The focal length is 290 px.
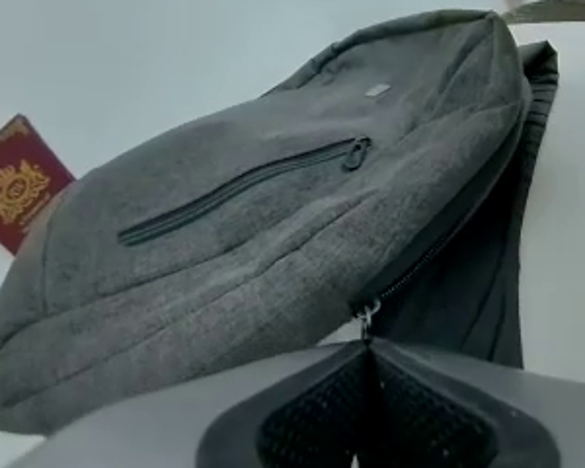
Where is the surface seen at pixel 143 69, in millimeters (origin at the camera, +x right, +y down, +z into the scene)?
(-272, -274, 461)

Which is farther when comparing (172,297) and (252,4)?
(252,4)

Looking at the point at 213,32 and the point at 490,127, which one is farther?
the point at 213,32

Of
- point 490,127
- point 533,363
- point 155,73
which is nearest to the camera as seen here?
point 533,363

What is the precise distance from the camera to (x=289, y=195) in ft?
0.56

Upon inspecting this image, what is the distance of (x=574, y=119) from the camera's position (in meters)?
0.14

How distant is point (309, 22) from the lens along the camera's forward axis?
58.2cm

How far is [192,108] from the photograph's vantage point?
53.2 cm

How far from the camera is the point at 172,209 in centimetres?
17.5

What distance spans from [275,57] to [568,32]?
0.54 metres

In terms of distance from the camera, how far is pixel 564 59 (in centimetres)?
18.6

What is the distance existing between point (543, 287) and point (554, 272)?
11 millimetres

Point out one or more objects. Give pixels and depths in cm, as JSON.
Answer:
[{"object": "main zipper", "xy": [457, 205], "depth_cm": 11.7}, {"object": "bag", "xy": [252, 225], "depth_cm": 16.0}, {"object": "shorter pocket zipper", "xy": [244, 186], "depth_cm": 17.7}]

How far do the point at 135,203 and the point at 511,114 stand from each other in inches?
9.03

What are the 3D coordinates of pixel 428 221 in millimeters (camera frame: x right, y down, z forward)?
(55, -4, 112)

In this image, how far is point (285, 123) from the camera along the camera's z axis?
23.1 centimetres

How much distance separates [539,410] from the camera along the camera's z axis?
0.04 m

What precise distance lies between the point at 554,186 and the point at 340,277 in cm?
14.4
